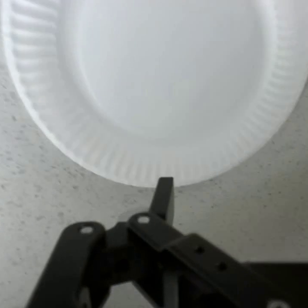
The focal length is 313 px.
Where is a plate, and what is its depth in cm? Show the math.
Position in the image: (161, 85)
Edges: (17, 93), (300, 93)
Size in the image = 300 - 17 = 283 px
Physical size ~ 22.2 cm
Distance = focal length * physical size / size in the image = 313 * 22.2 / 283 = 24.6 cm
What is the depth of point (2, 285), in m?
0.307
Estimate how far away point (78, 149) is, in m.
0.246
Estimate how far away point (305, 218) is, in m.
0.386
